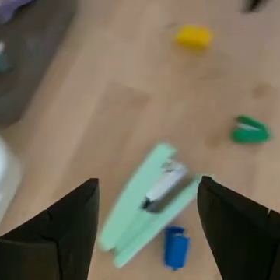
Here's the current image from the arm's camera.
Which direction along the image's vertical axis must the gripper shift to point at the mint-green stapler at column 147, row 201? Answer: Down.
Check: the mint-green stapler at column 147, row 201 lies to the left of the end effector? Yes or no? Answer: No.
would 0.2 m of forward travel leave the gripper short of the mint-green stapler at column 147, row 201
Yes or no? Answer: No.
